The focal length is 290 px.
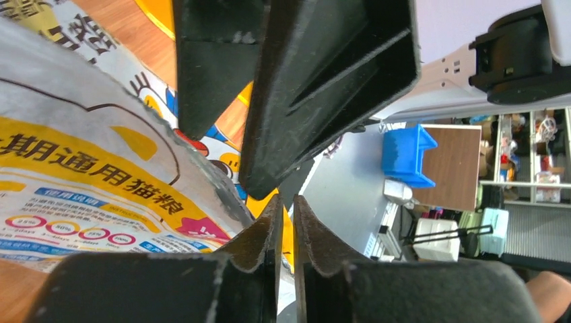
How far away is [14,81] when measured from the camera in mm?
96

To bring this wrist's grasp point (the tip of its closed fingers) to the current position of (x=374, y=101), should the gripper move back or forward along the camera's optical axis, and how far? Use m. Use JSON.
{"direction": "back", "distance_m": 0.037}

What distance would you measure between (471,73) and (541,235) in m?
4.352

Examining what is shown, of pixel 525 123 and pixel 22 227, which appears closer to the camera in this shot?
pixel 22 227

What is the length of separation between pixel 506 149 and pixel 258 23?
191.89 inches

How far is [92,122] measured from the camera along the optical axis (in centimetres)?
11.9

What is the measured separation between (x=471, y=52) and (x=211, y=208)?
0.384 m

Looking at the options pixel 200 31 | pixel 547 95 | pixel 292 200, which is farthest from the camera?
pixel 292 200

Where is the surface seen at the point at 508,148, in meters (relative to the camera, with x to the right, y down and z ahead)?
(3.014, -0.223, 3.979)

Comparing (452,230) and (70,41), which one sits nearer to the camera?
(70,41)

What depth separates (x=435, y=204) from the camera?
10.914 ft

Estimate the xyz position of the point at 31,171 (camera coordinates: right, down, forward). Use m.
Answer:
(-0.120, 0.003, 0.133)

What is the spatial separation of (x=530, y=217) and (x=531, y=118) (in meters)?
1.472

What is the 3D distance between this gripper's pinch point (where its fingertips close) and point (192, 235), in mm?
79

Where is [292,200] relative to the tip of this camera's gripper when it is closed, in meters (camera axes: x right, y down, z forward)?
(0.005, 0.053, 0.429)

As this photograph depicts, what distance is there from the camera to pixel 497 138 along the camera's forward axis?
3964 millimetres

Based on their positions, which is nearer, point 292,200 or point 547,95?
point 547,95

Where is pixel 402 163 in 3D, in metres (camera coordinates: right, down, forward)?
(0.335, -0.004, 0.868)

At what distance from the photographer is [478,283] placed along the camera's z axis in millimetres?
32

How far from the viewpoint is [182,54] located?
0.414ft

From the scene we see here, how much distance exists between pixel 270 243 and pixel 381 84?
74 mm

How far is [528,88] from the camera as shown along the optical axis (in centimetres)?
32.0

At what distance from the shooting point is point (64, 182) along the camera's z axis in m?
0.145

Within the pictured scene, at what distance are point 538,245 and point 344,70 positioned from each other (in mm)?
4629

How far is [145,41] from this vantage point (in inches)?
14.41

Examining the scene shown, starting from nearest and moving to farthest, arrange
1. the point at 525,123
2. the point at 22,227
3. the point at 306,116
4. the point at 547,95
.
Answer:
the point at 306,116 → the point at 22,227 → the point at 547,95 → the point at 525,123

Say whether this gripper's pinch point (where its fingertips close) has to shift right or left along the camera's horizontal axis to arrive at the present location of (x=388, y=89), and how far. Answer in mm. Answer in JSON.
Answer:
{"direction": "right", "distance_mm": 39}
